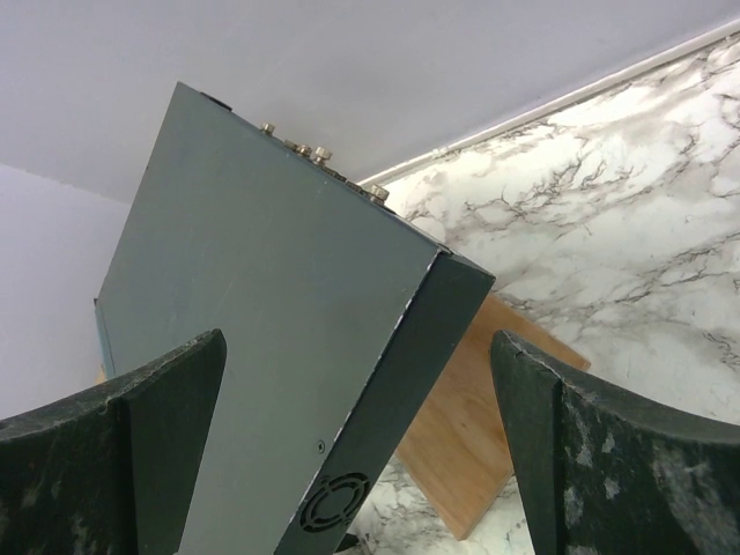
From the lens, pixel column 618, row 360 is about four hundred three millimetres away.
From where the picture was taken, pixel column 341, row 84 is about five hundred seventy-one millimetres away.
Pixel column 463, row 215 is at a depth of five hundred eighty-four millimetres.
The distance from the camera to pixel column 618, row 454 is seventy-one millimetres.
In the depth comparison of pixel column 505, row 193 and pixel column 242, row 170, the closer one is pixel column 242, row 170.
